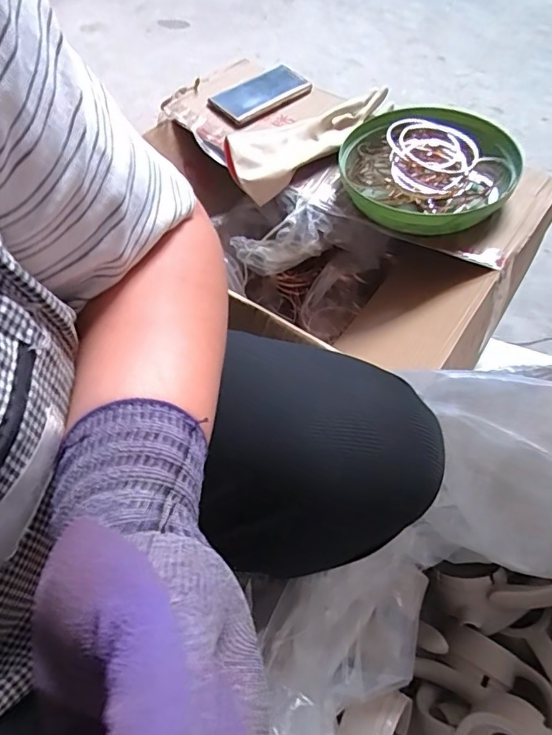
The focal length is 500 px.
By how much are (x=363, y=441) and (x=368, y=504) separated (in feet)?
0.167

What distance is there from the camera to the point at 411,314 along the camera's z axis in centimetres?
66.5

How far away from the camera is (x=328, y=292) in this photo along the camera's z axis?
823 millimetres

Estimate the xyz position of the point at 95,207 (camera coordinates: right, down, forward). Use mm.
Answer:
(-84, -74, 233)

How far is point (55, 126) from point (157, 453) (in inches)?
5.42

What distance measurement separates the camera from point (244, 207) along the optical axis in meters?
0.814

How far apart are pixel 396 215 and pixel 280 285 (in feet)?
0.902

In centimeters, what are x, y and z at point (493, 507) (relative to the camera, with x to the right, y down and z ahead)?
(18.4, 11.9, 42.5)

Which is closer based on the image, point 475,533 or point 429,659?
point 475,533

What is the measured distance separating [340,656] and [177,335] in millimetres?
409

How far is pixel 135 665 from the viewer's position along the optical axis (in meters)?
0.124

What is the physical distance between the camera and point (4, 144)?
182 millimetres

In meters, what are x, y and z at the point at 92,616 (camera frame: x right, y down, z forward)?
(-0.051, 0.069, 0.139)

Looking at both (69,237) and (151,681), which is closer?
(151,681)

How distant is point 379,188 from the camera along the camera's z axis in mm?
681

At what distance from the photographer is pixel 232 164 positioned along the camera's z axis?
2.267 feet

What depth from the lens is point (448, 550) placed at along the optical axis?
1.629ft

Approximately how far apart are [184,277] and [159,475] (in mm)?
127

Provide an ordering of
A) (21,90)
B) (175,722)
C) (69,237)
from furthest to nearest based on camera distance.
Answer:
(69,237), (21,90), (175,722)

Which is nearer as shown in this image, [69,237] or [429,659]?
[69,237]

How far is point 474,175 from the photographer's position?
663mm

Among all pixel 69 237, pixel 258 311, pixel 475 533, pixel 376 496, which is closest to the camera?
pixel 69 237

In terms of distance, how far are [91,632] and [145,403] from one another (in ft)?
0.330
